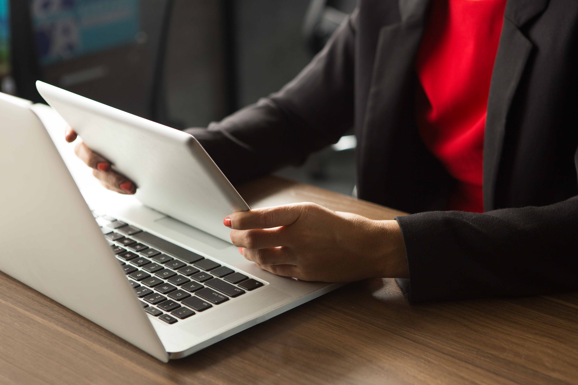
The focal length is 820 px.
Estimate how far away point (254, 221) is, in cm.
74.7
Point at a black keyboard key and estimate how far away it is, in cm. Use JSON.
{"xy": [168, 247], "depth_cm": 83.6}
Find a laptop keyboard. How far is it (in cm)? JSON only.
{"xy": [171, 273], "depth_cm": 78.1}
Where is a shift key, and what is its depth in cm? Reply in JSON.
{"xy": [224, 287], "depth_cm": 76.0}
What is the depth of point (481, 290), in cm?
77.6
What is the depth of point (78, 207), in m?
0.64
